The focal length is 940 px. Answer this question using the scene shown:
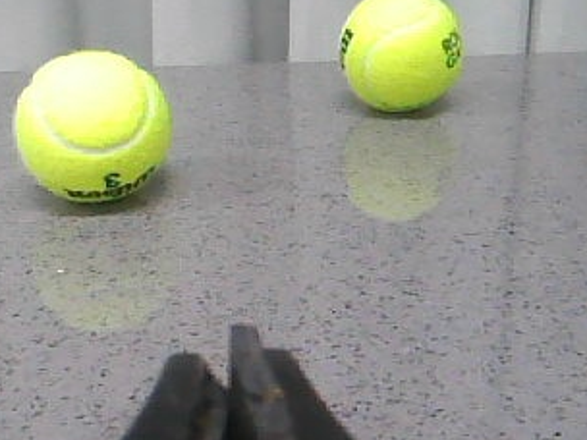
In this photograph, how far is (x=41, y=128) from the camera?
0.40 m

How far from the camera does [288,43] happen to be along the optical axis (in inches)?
26.42

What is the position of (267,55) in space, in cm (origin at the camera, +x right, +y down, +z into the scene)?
(-1.9, -11.9, 67.7)

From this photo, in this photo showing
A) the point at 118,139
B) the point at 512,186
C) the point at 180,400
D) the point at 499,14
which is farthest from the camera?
the point at 499,14

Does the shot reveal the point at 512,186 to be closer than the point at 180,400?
No

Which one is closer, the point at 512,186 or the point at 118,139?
the point at 118,139

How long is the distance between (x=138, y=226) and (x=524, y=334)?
0.557ft

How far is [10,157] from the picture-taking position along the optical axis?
49.3 cm

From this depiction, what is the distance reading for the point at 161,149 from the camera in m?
0.42

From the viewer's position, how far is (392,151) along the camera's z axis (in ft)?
1.59

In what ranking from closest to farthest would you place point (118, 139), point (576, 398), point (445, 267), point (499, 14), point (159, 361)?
point (576, 398)
point (159, 361)
point (445, 267)
point (118, 139)
point (499, 14)

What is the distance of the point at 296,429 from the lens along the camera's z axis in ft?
0.32

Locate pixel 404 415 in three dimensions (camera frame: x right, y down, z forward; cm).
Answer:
(3.1, 5.5, 27.3)

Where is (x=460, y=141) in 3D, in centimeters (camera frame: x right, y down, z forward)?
(8.5, -4.0, 49.4)

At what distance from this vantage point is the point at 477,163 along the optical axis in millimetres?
466

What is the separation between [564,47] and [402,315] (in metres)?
0.41

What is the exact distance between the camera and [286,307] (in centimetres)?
33.3

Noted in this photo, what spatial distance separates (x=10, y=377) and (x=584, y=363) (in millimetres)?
177

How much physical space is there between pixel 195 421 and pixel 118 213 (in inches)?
12.84

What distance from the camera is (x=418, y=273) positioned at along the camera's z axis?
0.36 m

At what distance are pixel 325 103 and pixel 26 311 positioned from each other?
11.02 inches

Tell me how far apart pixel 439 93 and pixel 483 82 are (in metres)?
0.08
